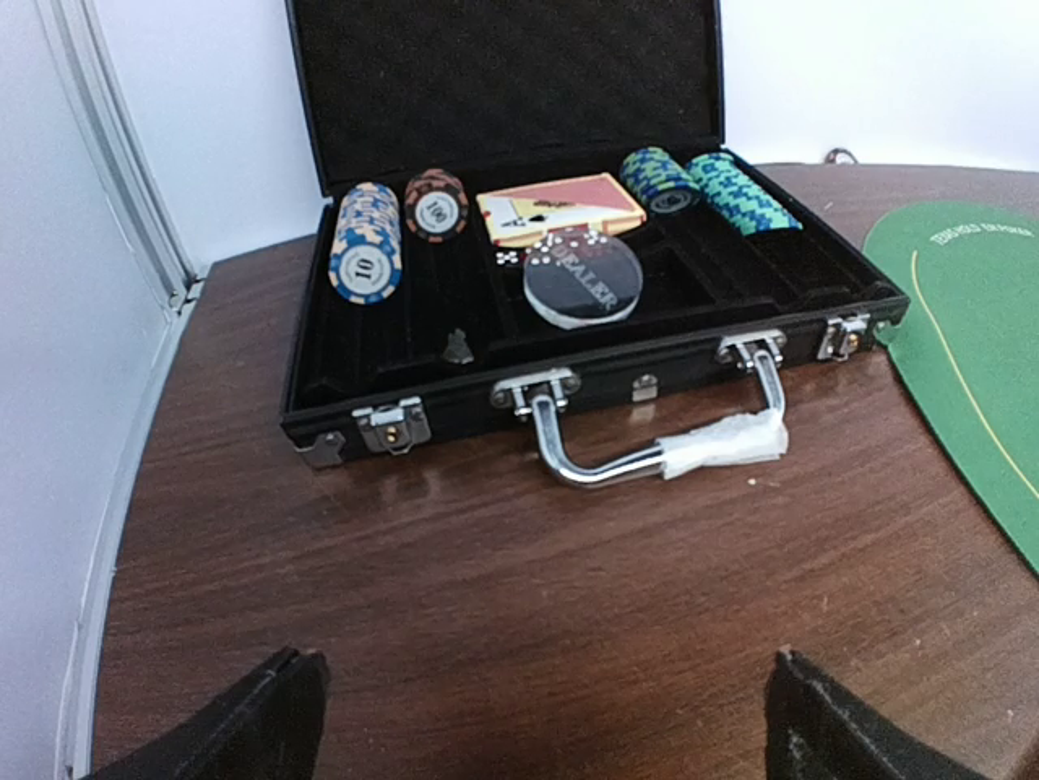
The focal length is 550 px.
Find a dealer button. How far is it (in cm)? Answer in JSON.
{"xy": [582, 280], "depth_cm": 26.8}
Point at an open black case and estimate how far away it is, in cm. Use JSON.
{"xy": [585, 390], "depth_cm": 22.0}
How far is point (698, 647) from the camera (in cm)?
15.9
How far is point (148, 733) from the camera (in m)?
0.14
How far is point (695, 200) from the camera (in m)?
0.31
